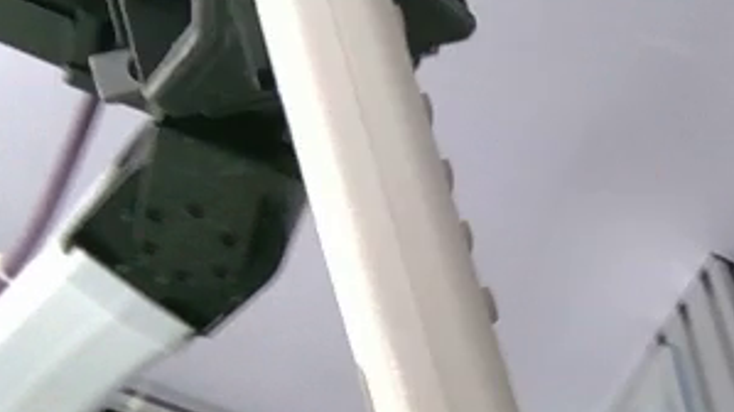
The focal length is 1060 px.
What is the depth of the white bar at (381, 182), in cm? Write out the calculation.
True size ~ 1.6 cm
Edge pixels: (310, 204), (441, 164)
Apparent size = sqrt((441 - 310)**2 + (204 - 164)**2) = 137 px
Depth = focal length * true size / apparent size = 1060 * 1.6 / 137 = 12.4 cm
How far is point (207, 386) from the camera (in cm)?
79.0
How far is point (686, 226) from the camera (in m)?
0.734
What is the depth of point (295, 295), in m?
0.748
